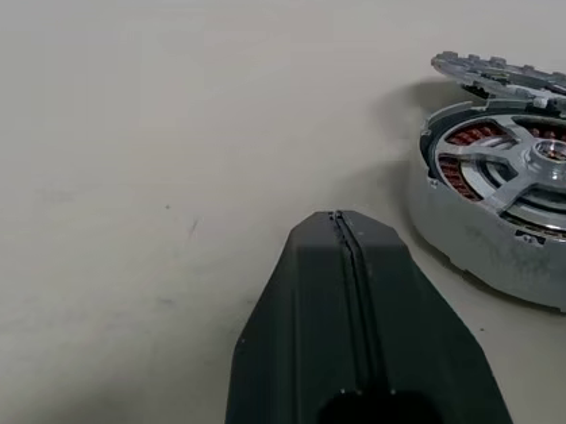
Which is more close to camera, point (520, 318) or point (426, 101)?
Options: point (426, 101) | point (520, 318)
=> point (520, 318)
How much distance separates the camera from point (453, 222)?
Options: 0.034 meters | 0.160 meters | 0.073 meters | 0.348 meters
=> 0.160 meters
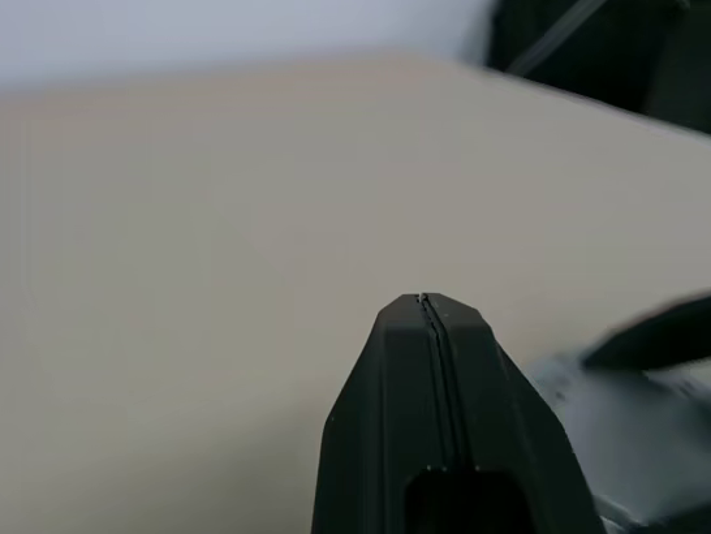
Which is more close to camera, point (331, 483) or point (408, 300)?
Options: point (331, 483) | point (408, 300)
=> point (331, 483)
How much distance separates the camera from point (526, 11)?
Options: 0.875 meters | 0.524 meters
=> 0.875 meters
